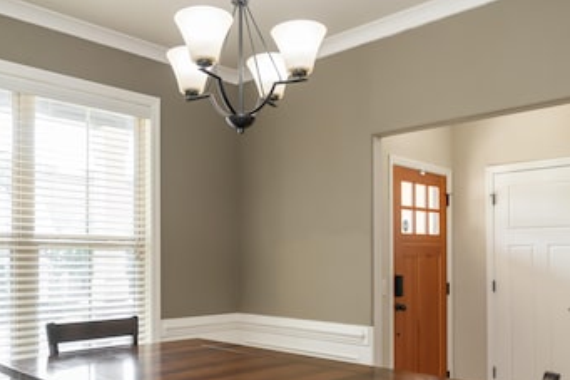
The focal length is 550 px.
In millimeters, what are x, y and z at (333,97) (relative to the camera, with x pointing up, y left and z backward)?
(577, -305, -3617)

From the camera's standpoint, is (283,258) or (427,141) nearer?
(283,258)

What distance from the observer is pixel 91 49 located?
338 cm

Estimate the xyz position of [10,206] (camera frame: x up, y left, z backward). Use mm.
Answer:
(-95, 1500, -2947)

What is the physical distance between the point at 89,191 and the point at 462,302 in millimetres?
3299

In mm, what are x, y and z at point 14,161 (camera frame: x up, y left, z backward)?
(151, 1490, -2988)

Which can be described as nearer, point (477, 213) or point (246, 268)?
point (246, 268)

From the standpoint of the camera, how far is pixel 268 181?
394 centimetres

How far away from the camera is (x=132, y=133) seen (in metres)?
3.57

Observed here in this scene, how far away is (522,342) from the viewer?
14.5 feet

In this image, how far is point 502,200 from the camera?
4675 mm

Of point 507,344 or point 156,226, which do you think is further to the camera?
point 507,344

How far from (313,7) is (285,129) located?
0.93 m

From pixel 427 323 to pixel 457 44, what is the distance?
7.95 feet

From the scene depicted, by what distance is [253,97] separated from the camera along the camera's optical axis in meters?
4.14

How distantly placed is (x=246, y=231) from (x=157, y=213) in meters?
0.73

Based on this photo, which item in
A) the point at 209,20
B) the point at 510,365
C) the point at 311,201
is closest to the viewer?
the point at 209,20

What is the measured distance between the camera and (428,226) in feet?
15.4

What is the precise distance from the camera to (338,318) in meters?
3.42

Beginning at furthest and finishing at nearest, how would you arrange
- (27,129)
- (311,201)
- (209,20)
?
(311,201), (27,129), (209,20)

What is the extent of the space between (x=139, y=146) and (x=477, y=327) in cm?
320

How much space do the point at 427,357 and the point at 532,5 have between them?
111 inches

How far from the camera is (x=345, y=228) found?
136 inches
